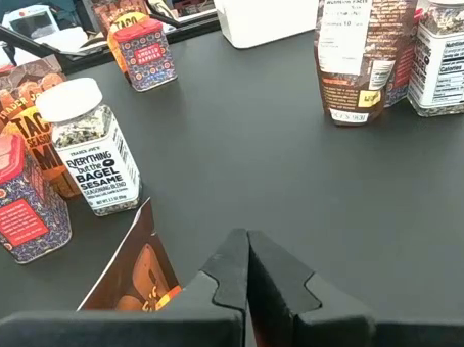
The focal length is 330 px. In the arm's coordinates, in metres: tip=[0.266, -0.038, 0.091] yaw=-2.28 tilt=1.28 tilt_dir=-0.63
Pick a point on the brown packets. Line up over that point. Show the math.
Brown packets: pixel (18, 120)
Where the gripper would land: below the picture
Offset right in the picture ~ -0.179 m
Offset up in the picture ~ 0.169 m
Picture right, in the arm's axes = (cos(yaw), sin(yaw)) = (cos(-2.28), sin(-2.28)) = (-0.651, -0.759)
Picture up, in the arm's axes = (-sin(yaw), cos(yaw)) = (0.759, -0.651)
Move = offset right * picture right + offset up * picture up = -0.179 * (-0.651, -0.759) + 0.169 * (0.759, -0.651) = (0.245, 0.026) m
Goal = tip + move = (0.266, -0.038) + (0.245, 0.026) = (0.511, -0.012) m
Length of the move = sqrt(0.245**2 + 0.026**2) = 0.246 m
Lined up to begin with (within 0.02 m)? 0.246 >= 0.02, so no
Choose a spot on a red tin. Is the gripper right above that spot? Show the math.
Red tin: pixel (9, 200)
Where the gripper would land: below the picture
Offset right in the picture ~ -0.167 m
Offset up in the picture ~ 0.098 m
Picture right, in the arm's axes = (cos(yaw), sin(yaw)) = (cos(-2.28), sin(-2.28)) = (-0.651, -0.759)
Picture up, in the arm's axes = (-sin(yaw), cos(yaw)) = (0.759, -0.651)
Move = offset right * picture right + offset up * picture up = -0.167 * (-0.651, -0.759) + 0.098 * (0.759, -0.651) = (0.183, 0.063) m
Goal = tip + move = (0.266, -0.038) + (0.183, 0.063) = (0.449, 0.025) m
Length of the move = sqrt(0.183**2 + 0.063**2) = 0.194 m
Lined up (within 0.02 m)? 0.194 >= 0.02, so no
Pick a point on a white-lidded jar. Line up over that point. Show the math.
White-lidded jar: pixel (96, 150)
Where the gripper would land: below the picture
Offset right in the picture ~ -0.109 m
Offset up in the picture ~ 0.133 m
Picture right, in the arm's axes = (cos(yaw), sin(yaw)) = (cos(-2.28), sin(-2.28)) = (-0.651, -0.759)
Picture up, in the arm's axes = (-sin(yaw), cos(yaw)) = (0.759, -0.651)
Move = offset right * picture right + offset up * picture up = -0.109 * (-0.651, -0.759) + 0.133 * (0.759, -0.651) = (0.172, -0.004) m
Goal = tip + move = (0.266, -0.038) + (0.172, -0.004) = (0.438, -0.042) m
Length of the move = sqrt(0.172**2 + (-0.004)**2) = 0.172 m
Lined up to begin with (within 0.02 m)? 0.172 >= 0.02, so no
